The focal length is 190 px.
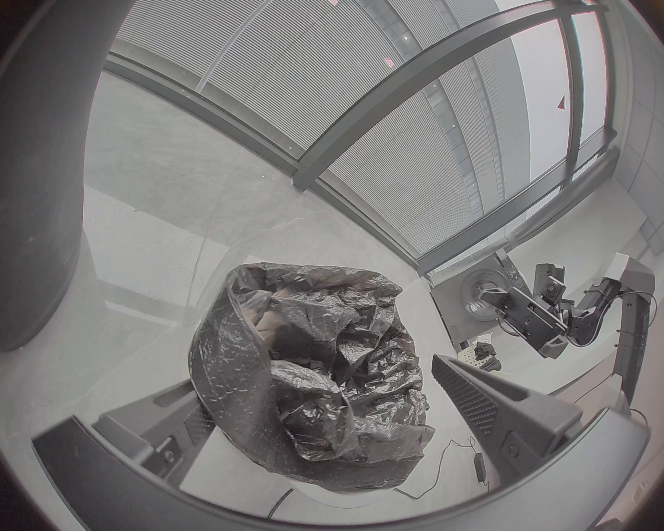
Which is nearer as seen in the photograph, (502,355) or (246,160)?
(246,160)

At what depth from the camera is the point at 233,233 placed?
45.2cm

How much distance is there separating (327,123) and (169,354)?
981mm

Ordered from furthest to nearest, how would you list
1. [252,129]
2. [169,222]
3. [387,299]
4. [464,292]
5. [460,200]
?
1. [464,292]
2. [460,200]
3. [252,129]
4. [169,222]
5. [387,299]

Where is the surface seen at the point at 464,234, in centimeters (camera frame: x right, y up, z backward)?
(119.1, 27.9, -151.6)

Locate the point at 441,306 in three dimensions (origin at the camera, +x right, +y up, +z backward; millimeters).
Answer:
(1012, -381, -1622)

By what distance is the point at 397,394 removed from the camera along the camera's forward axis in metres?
0.219

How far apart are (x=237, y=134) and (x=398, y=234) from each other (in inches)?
51.05

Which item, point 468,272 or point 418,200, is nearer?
point 418,200

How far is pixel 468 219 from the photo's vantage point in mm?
1438

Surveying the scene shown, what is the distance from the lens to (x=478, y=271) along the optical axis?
4.691ft

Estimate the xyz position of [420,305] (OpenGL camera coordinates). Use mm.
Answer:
(645, -297, -1319)

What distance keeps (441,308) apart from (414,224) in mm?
836

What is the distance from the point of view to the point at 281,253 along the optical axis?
553 millimetres

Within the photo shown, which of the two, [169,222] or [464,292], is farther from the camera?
[464,292]

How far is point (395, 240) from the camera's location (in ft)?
5.163

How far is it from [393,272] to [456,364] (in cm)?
121.9

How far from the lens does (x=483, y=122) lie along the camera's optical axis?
735 mm

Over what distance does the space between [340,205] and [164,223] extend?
35.25 inches

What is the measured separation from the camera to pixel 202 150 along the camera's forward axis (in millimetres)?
493

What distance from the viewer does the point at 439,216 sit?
136.6cm

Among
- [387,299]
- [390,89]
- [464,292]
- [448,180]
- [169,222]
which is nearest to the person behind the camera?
[387,299]

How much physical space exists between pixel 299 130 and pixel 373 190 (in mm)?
543
